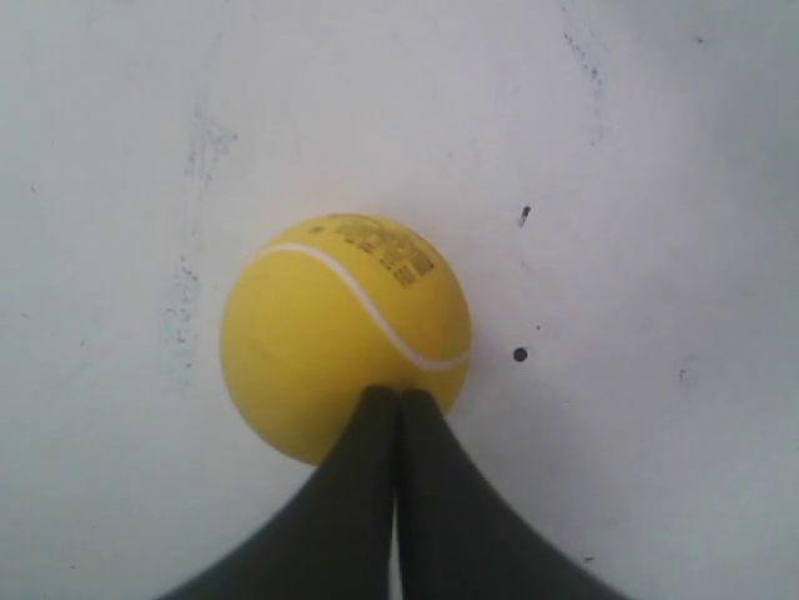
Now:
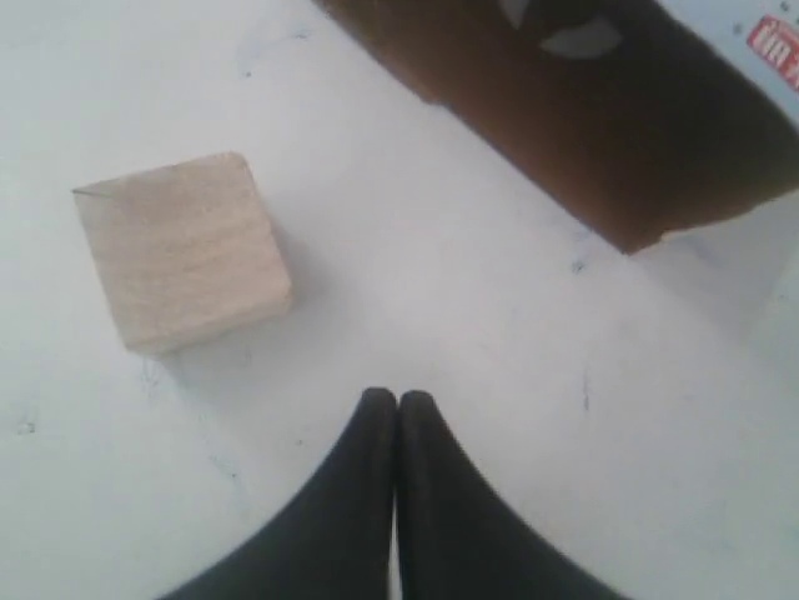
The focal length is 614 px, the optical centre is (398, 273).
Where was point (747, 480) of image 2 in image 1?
out of view
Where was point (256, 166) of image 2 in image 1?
out of view
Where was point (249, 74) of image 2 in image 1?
out of view
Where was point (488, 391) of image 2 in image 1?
out of view
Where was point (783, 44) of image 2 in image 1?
out of view
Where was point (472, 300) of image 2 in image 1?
out of view
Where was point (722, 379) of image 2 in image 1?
out of view
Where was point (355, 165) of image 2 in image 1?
out of view
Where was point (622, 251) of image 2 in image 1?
out of view
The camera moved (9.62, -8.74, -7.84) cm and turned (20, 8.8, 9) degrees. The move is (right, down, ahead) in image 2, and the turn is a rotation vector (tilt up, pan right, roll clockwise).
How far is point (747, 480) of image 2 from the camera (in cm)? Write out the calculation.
Match in image 1: out of view, so can't triangulate
Estimated depth ≈ 31.7 cm
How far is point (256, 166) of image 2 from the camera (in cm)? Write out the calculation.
Match in image 1: out of view, so can't triangulate
Estimated depth ≈ 28.9 cm
